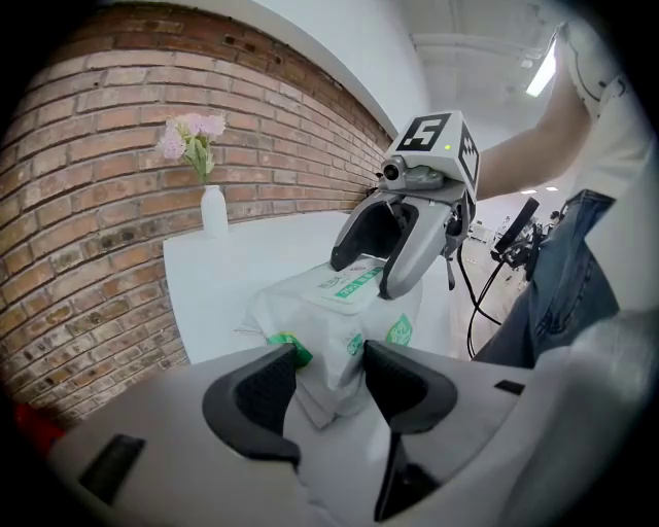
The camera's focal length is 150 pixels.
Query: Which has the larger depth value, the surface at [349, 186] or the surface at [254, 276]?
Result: surface at [349, 186]
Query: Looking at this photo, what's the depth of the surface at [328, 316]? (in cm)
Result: 9.7
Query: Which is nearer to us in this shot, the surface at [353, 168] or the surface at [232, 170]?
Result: surface at [232, 170]
